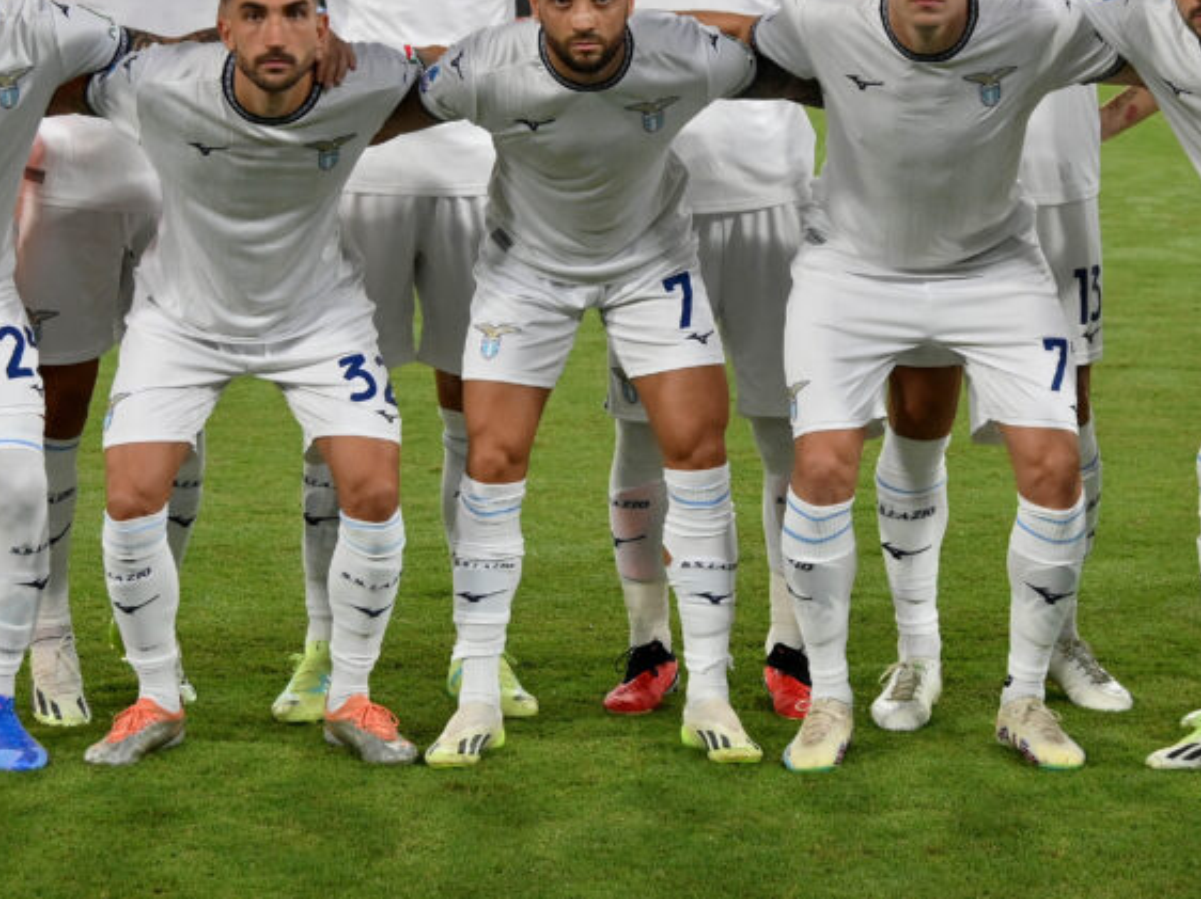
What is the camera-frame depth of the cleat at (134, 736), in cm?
574.0
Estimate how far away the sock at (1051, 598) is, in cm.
568.0
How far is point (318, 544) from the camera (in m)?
6.002
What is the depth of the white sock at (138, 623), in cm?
566.0
